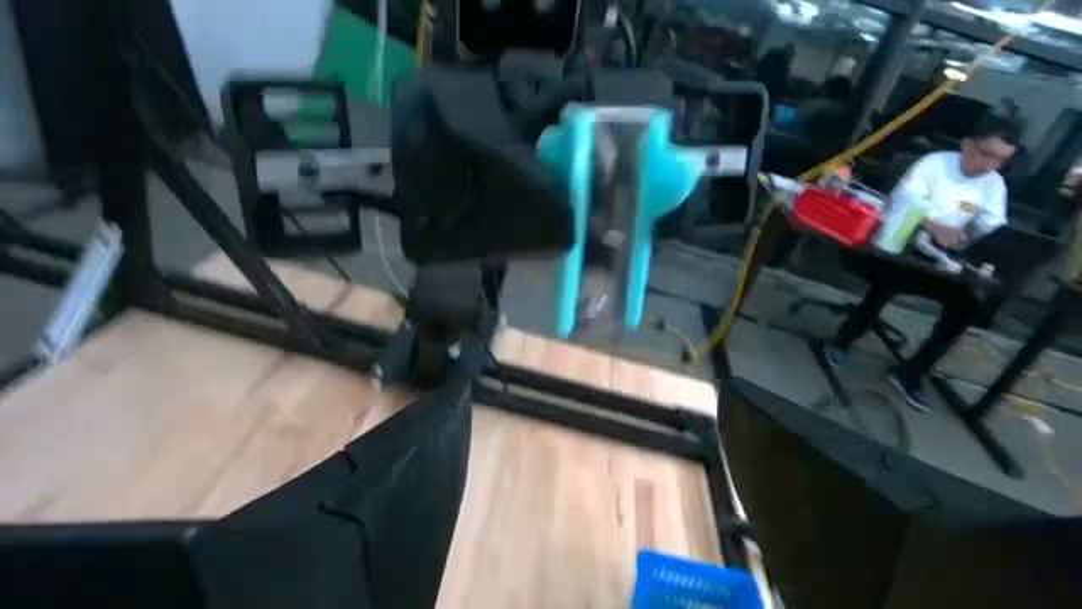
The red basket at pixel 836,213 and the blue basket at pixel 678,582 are 6.9 ft apart.
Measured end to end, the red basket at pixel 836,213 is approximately 1.0 ft.
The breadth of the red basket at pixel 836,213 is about 0.6 ft.
